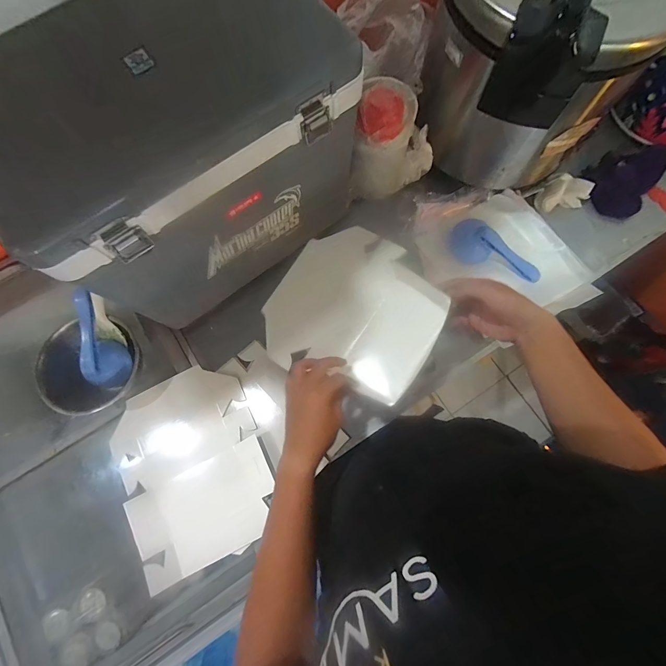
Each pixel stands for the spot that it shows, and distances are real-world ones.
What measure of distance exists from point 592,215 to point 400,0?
607 millimetres

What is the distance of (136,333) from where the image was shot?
720 mm

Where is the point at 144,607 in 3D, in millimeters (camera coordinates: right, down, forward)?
(-381, 554, 680)

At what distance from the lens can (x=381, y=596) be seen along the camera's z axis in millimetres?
231

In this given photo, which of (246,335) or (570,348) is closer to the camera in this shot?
(570,348)

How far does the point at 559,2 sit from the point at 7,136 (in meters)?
0.686

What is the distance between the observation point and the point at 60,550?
0.662 m

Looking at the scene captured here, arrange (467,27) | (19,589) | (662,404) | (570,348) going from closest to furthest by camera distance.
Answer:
(570,348)
(467,27)
(19,589)
(662,404)

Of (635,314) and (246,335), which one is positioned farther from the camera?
(635,314)

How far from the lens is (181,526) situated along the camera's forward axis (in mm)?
632

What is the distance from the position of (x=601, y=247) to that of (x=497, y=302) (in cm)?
48.2

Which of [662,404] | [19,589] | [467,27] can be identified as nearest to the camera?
[467,27]

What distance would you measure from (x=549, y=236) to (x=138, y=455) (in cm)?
96.8

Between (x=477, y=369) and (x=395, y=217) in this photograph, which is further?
(x=477, y=369)

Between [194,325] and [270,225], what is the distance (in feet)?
0.973

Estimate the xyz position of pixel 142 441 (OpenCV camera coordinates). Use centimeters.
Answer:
(-37.5, 21.4, 66.3)

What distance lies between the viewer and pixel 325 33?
43.5 centimetres

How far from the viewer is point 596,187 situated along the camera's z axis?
2.520 feet

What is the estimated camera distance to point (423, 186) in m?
0.726

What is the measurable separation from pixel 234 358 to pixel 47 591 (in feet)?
1.861

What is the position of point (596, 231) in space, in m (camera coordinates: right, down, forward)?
(0.593, -0.228, 0.757)

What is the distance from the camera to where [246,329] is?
0.736 meters

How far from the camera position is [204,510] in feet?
2.106
